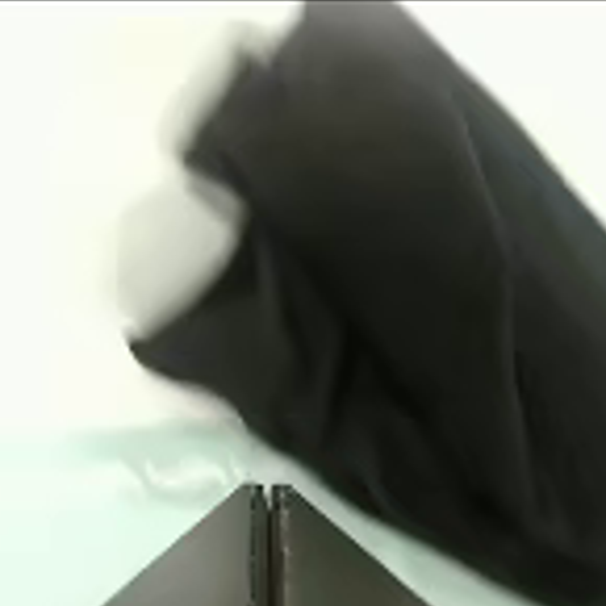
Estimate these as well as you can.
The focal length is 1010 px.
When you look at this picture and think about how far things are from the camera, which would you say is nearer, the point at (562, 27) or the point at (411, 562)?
the point at (411, 562)

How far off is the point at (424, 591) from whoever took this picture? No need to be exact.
407 millimetres

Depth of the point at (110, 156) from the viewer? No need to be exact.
365 millimetres

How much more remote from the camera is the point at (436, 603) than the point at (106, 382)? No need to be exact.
58 millimetres

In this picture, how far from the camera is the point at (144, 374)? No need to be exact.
361 millimetres

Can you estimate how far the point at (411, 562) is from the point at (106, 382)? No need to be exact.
148 millimetres

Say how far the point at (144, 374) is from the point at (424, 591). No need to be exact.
149 millimetres

